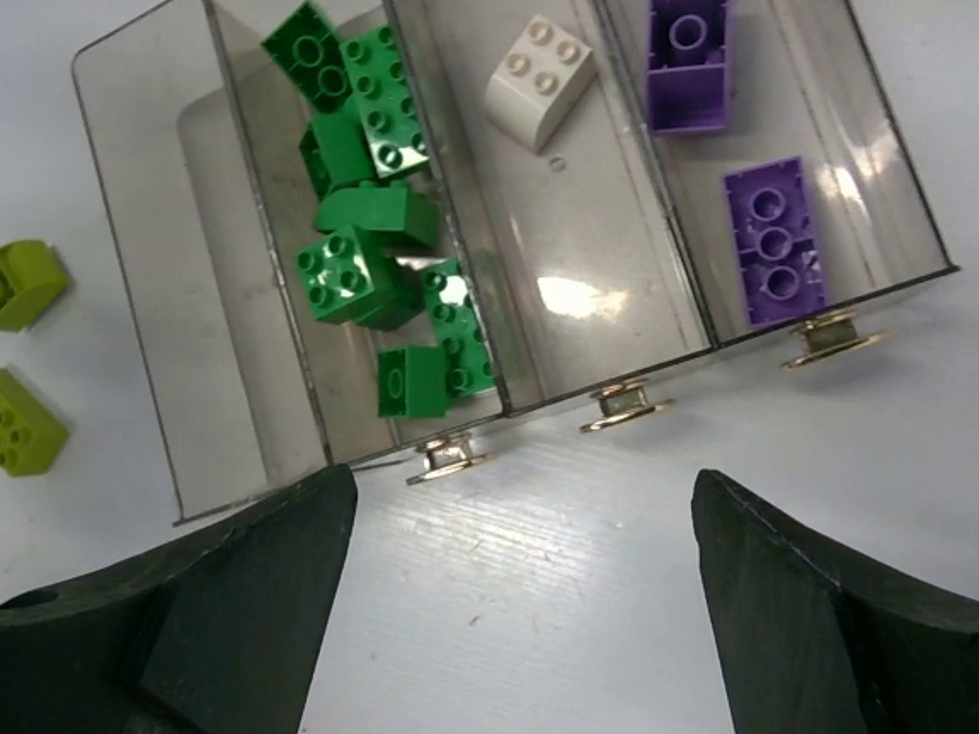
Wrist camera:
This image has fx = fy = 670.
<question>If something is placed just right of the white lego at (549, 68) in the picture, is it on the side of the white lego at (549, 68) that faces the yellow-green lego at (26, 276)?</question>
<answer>No</answer>
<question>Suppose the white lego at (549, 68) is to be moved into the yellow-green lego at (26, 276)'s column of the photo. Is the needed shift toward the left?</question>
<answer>Yes</answer>
